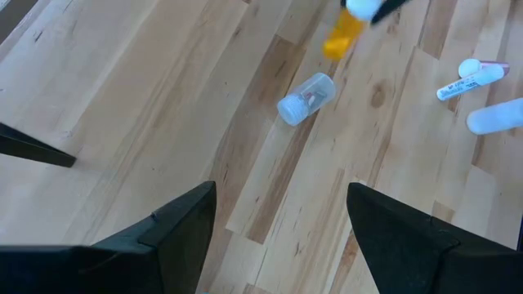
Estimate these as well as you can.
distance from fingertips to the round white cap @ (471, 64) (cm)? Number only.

39.4

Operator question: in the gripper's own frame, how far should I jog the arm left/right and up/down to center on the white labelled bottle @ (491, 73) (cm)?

24.5 right, then 3.5 up

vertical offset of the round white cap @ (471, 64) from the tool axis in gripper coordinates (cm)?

4.2 up

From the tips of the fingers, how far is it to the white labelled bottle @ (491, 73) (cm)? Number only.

32.4

